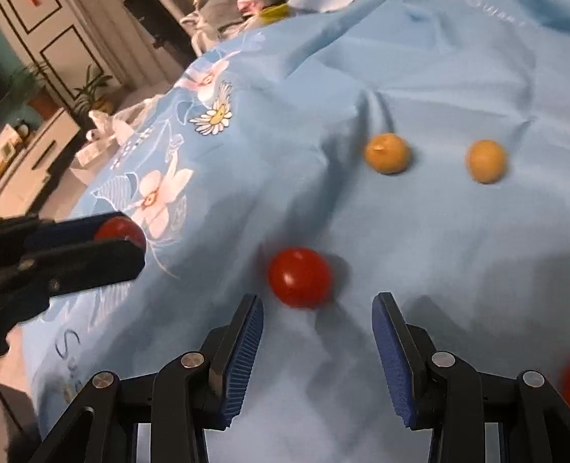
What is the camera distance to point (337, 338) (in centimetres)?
14.6

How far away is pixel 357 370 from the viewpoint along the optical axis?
0.13m

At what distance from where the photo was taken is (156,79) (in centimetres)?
173.3

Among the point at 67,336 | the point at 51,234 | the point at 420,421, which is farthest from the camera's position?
the point at 67,336

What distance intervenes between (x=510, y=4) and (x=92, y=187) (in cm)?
59.3

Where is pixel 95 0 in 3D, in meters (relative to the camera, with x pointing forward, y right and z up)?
(1.256, -1.227, 1.376)

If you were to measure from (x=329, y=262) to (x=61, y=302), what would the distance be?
25.1 centimetres

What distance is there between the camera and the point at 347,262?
167 millimetres

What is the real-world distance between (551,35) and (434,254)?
339mm

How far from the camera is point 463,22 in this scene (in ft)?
0.84

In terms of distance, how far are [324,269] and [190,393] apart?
95 millimetres

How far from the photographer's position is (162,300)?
0.20 m

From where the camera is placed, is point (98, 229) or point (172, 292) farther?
point (172, 292)

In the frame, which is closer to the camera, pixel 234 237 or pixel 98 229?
pixel 98 229

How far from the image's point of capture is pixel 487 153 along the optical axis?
0.481 ft

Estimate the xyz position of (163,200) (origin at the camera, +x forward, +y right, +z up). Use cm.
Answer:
(26.0, -10.7, 2.6)

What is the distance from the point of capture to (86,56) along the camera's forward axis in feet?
5.48

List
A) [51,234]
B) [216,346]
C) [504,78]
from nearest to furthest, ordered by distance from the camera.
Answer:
1. [216,346]
2. [51,234]
3. [504,78]

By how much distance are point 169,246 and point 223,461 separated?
15.5cm

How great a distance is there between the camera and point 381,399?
12.1cm

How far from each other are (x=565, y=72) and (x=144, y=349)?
41.0cm

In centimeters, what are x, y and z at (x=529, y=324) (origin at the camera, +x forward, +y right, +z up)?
(10.9, 11.3, -4.6)

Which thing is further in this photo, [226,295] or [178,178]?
[178,178]
